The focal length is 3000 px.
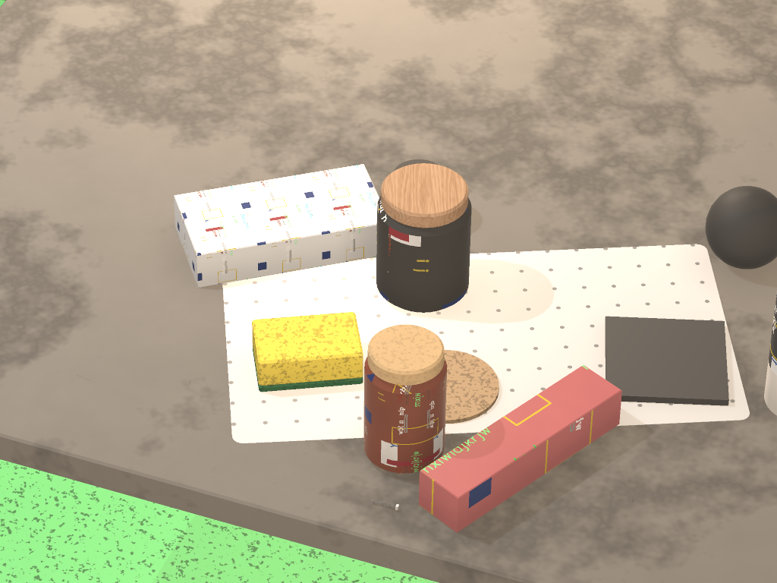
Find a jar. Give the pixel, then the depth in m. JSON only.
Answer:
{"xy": [423, 237], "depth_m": 2.505}

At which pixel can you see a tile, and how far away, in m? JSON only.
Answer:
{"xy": [667, 360], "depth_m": 2.511}

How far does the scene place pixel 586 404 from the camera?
2.419 metres

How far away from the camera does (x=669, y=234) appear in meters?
2.651

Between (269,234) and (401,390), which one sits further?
(269,234)

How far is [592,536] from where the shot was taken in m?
2.357

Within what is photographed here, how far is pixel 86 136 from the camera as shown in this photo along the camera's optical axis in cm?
275.3

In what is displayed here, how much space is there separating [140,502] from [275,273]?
0.990 meters

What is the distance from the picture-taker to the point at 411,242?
251.0 centimetres

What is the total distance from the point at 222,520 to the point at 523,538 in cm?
24.4

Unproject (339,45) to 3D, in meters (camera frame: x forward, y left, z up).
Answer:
(2.869, 0.047, 0.235)

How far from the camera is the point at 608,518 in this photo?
237.3 cm

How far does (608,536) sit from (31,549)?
4.144ft

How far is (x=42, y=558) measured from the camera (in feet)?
11.356

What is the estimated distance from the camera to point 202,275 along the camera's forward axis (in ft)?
8.462

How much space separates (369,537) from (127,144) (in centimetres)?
55.5

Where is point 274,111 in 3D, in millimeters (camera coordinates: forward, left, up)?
(2786, 106, 167)

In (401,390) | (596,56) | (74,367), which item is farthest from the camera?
(596,56)

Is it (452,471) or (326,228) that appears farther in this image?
(326,228)
